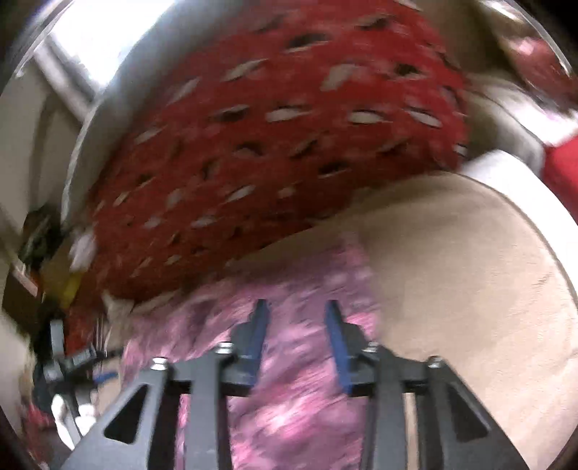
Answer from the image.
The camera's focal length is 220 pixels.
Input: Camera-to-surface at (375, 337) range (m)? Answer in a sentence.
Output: The surface at (375, 337) has a depth from the camera of 0.144m.
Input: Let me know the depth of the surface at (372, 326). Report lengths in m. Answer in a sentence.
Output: As far as I can tell, the surface at (372, 326) is 0.150m from the camera.
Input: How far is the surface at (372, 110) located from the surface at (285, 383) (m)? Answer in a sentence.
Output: distance from the surface at (372, 110) to the surface at (285, 383) is roughly 0.289m
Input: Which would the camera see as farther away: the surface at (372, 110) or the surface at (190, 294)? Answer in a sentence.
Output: Of the surface at (372, 110) and the surface at (190, 294), the one sitting further away is the surface at (190, 294).
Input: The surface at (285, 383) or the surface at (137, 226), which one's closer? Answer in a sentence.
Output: In the depth comparison of the surface at (137, 226) and the surface at (285, 383), the closer one is the surface at (285, 383).
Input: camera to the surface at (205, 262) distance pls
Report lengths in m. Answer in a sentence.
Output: The distance from the camera to the surface at (205, 262) is 0.419m.
